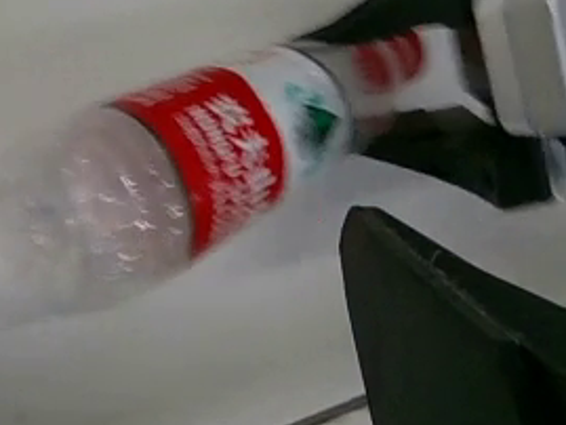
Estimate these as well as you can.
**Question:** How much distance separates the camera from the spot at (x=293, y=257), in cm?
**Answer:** 45.0 cm.

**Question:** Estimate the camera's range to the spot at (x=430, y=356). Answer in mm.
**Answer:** 108 mm.

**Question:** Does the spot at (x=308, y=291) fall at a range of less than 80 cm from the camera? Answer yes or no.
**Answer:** Yes.

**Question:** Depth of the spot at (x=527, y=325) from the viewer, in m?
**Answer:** 0.094 m.

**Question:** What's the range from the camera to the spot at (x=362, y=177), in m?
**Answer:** 0.491 m.

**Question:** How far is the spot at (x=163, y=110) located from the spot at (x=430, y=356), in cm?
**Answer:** 17.5 cm.

